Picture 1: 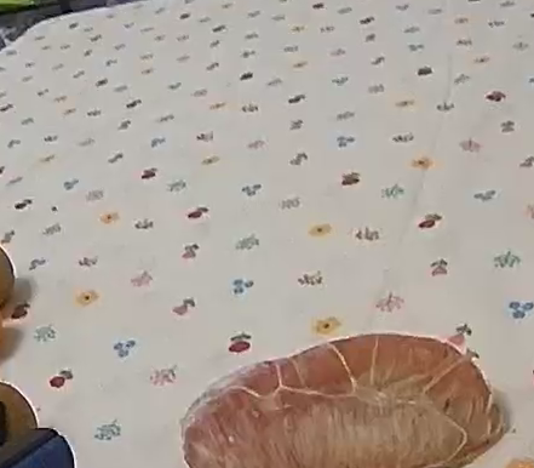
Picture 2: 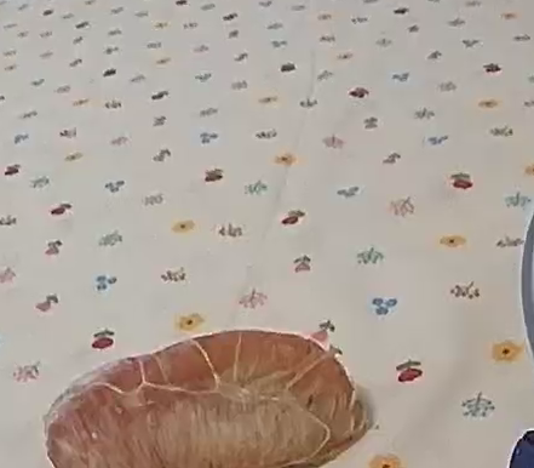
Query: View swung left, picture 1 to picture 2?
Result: no
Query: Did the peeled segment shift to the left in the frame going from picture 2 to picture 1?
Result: no
